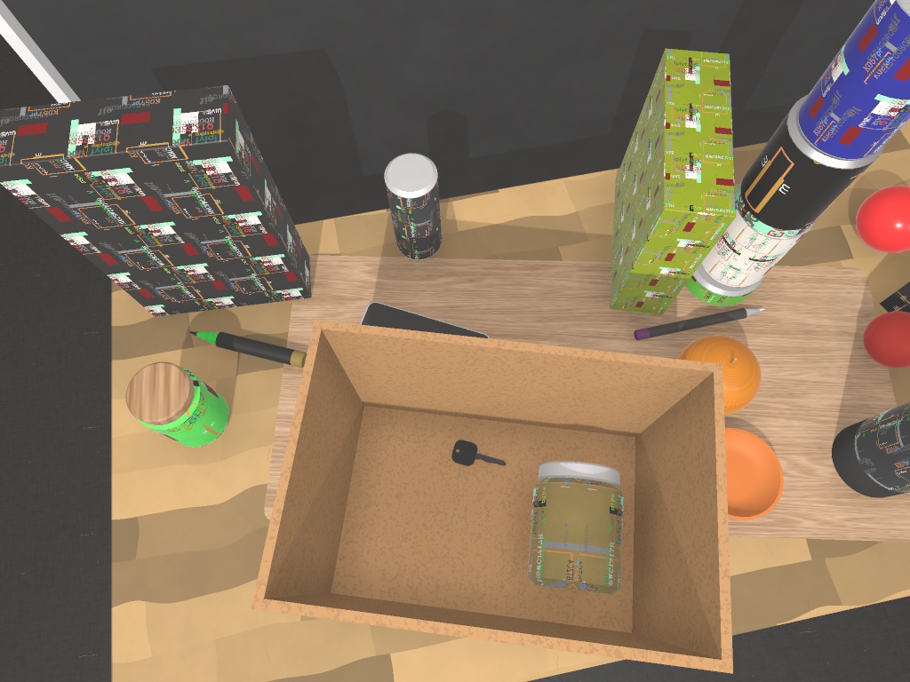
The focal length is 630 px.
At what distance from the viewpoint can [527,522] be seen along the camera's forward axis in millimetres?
622

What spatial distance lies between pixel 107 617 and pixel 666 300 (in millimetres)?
1400

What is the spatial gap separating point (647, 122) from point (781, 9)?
1.345 feet

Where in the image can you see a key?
[471,455]

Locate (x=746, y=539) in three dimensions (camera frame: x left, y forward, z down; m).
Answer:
(-0.288, 0.617, 0.196)

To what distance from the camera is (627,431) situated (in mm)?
632

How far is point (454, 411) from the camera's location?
64.3 centimetres

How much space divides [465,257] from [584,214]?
15.4 centimetres

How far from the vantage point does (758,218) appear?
0.558 meters

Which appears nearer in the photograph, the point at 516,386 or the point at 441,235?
the point at 516,386

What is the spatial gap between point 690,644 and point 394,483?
0.309 metres

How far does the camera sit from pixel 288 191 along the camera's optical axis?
1001 mm

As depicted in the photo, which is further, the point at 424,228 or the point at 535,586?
the point at 424,228

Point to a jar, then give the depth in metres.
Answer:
(177, 404), 0.565 metres

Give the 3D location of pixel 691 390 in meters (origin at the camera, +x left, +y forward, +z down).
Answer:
(-0.186, 0.492, 0.039)

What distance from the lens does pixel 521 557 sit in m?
0.610

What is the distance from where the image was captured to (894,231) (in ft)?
2.228

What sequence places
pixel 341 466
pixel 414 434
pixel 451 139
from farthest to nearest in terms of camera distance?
pixel 451 139 > pixel 414 434 > pixel 341 466

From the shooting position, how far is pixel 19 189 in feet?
1.580
